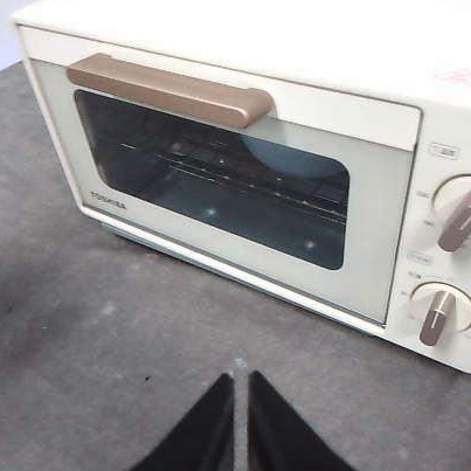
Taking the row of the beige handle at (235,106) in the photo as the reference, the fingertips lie below it.
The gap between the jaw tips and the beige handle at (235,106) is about 0.187 m.
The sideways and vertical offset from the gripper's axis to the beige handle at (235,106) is 0.002 m to the left and 0.049 m up.
